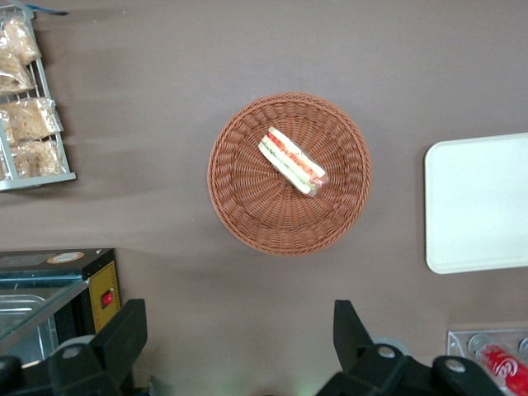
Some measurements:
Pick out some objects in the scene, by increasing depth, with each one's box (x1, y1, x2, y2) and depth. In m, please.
1. black toaster oven: [0, 248, 121, 364], 0.478 m
2. grey plastic crate: [0, 1, 76, 191], 0.533 m
3. wrapped sandwich: [258, 126, 328, 197], 0.547 m
4. packaged bread: [0, 149, 11, 180], 0.549 m
5. packaged bread: [3, 16, 41, 65], 0.562 m
6. packaged bread: [0, 97, 63, 144], 0.571 m
7. packaged bread: [17, 139, 66, 176], 0.586 m
8. red soda bottle: [468, 334, 528, 396], 0.601 m
9. white tray: [425, 133, 528, 274], 0.626 m
10. brown wicker basket: [208, 92, 371, 256], 0.629 m

